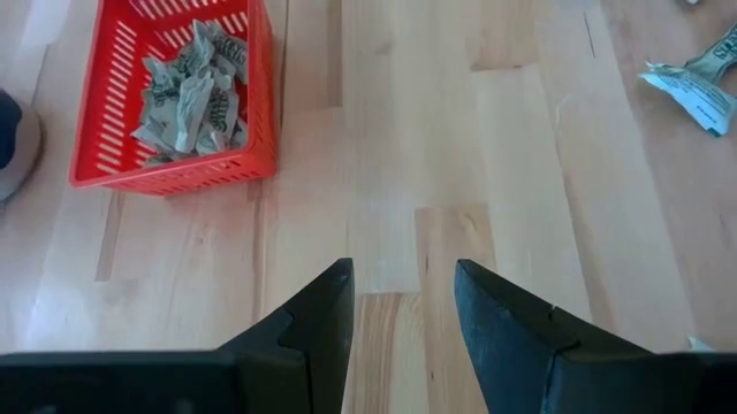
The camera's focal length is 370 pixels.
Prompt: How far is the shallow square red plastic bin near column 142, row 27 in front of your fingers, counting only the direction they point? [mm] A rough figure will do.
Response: 204mm.

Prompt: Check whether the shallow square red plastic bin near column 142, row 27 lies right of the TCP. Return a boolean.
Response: False

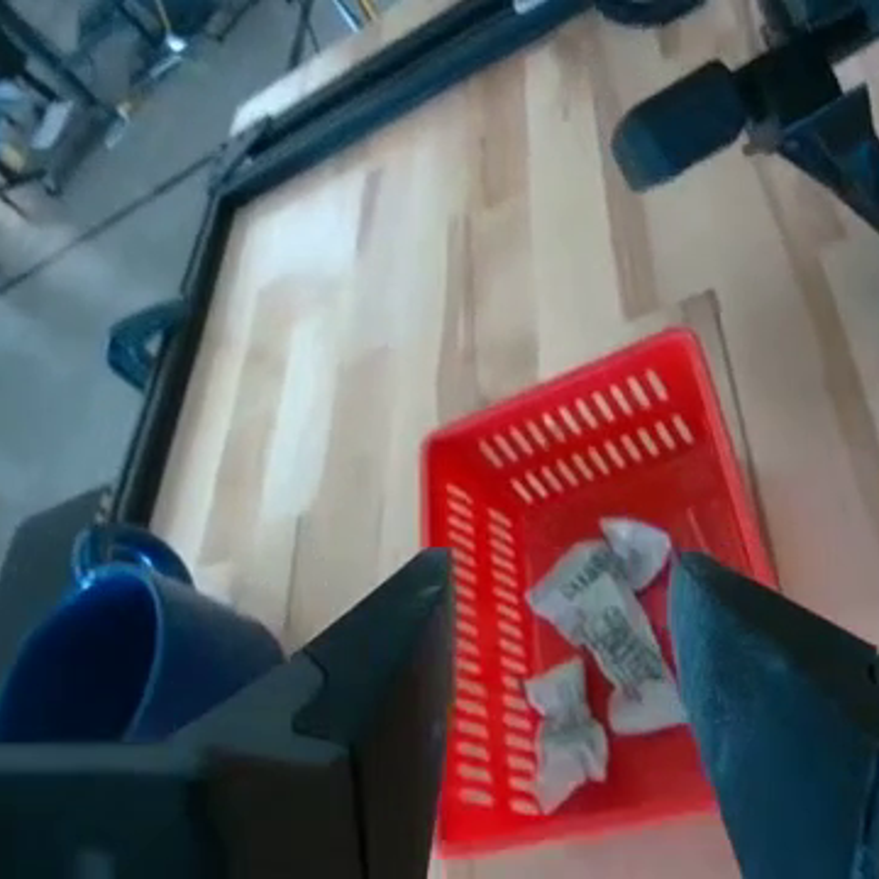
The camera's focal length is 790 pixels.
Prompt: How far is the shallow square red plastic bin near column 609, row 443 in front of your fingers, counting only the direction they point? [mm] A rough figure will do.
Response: 190mm.

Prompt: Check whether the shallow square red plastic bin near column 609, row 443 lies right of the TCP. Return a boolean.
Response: True

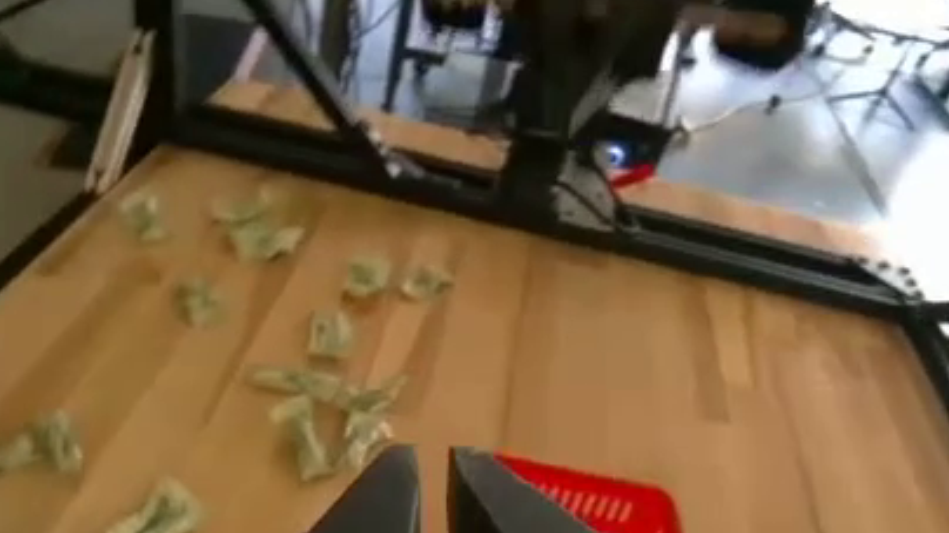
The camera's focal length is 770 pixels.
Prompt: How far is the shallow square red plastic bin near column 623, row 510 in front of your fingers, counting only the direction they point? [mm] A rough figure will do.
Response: 270mm.

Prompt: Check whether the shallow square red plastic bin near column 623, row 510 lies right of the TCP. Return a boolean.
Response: True

